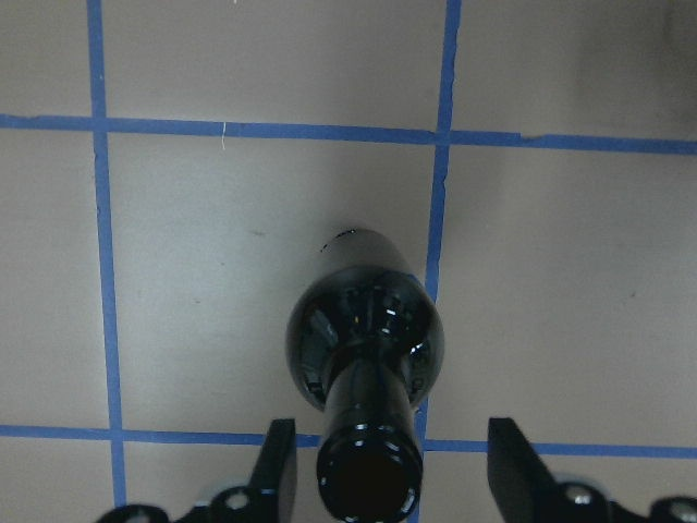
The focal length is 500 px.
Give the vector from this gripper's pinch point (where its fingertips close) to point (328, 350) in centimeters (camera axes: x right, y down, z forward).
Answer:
(-2.2, -2.3, 4.0)

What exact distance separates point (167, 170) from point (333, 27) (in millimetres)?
152

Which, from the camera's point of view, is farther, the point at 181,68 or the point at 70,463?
the point at 70,463

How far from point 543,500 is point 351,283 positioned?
0.120 meters

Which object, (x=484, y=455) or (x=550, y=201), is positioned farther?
(x=484, y=455)

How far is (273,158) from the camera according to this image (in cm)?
35.7

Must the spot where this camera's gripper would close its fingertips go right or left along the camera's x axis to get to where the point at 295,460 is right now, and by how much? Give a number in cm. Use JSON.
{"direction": "left", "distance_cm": 2.9}

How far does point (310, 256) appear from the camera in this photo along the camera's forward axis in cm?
37.1

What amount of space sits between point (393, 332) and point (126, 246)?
25.1 centimetres

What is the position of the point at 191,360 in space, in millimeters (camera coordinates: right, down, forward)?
(-125, 77, 387)

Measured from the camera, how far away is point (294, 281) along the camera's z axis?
0.375 m

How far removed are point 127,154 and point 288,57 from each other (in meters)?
0.132

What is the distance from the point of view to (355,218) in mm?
365

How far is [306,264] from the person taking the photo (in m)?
0.372

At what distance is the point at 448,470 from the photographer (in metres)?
0.407

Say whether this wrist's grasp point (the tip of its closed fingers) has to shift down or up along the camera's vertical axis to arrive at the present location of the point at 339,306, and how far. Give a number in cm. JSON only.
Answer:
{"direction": "up", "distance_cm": 3.9}

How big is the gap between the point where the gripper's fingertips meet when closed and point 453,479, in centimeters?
28.4

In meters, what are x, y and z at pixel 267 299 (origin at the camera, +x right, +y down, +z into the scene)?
(-0.064, 0.029, 0.377)

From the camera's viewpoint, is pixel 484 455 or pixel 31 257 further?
pixel 484 455

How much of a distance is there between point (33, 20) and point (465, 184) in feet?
1.038

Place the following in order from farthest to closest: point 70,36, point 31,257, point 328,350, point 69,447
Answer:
point 69,447
point 31,257
point 70,36
point 328,350

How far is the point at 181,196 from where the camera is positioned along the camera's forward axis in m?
0.362

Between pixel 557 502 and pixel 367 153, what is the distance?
11.09 inches

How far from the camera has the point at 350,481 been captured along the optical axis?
5.24 inches

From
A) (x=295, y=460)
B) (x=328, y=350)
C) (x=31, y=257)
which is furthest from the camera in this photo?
(x=31, y=257)

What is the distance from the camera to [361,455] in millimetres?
132

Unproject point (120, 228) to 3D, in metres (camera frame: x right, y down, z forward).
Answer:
(-0.170, -0.023, 0.367)
